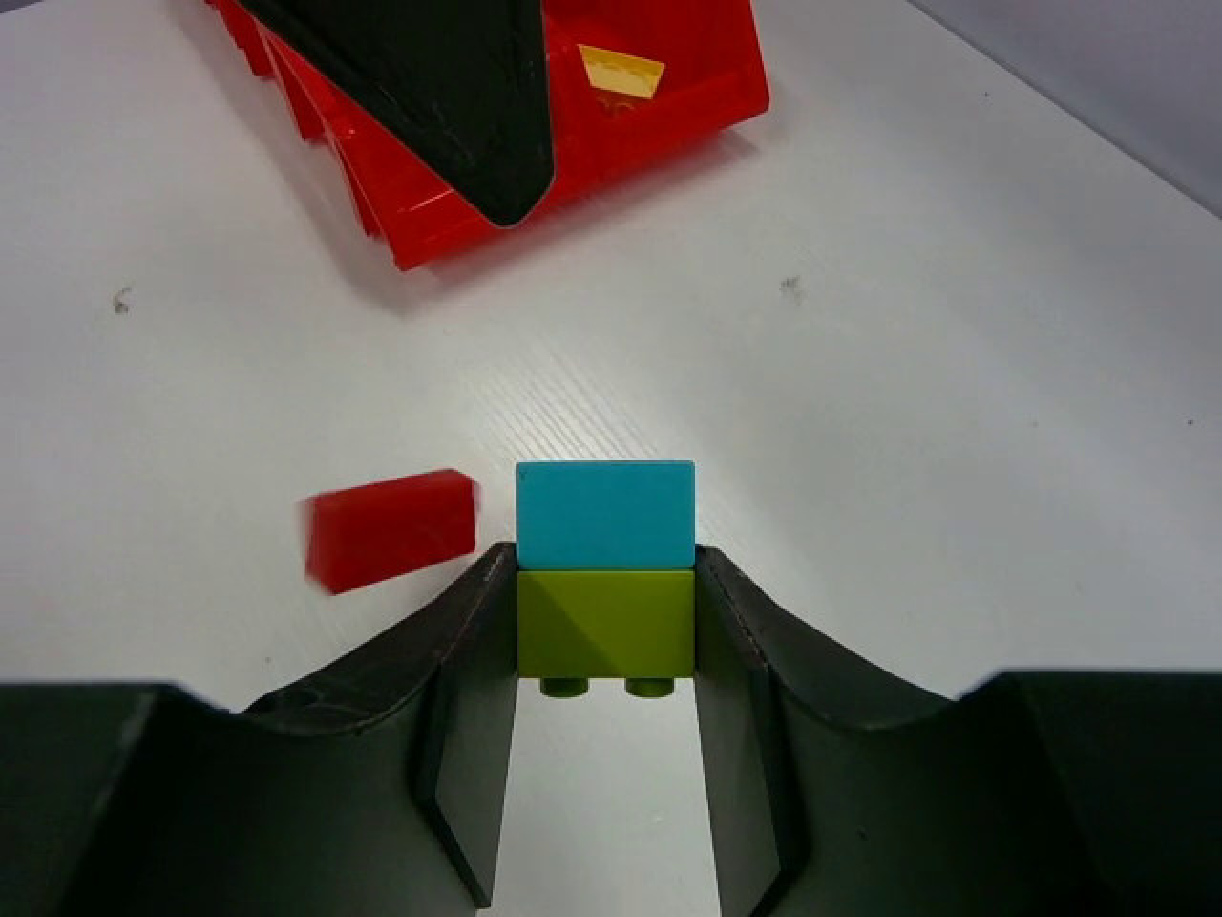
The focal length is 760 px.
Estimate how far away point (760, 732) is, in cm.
7.6
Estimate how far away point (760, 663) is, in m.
0.086
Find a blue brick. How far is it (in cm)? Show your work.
Position in the image: (587, 514)
Opposite edges: (518, 515), (694, 515)
Apparent size = 694 − 518 = 176 px
True size ≈ 3.1 cm
Depth = focal length × true size ÷ apparent size = 760 × 3.1 ÷ 176 = 13.4 cm
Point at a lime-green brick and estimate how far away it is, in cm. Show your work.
Position in the image: (587, 621)
Opposite edges: (606, 572), (606, 677)
Apparent size = 677 − 572 = 105 px
True size ≈ 1.9 cm
Depth = focal length × true size ÷ apparent size = 760 × 1.9 ÷ 105 = 13.8 cm
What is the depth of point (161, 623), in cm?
31.2
